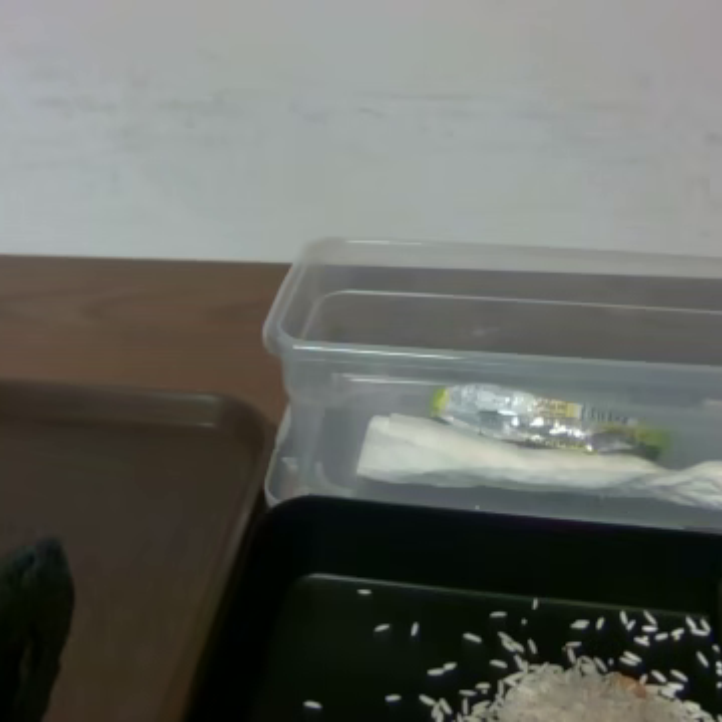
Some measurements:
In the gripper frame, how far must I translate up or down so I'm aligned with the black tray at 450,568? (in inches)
down 5.4
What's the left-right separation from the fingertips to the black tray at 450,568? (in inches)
right 1.2
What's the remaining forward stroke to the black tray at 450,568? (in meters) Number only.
0.157
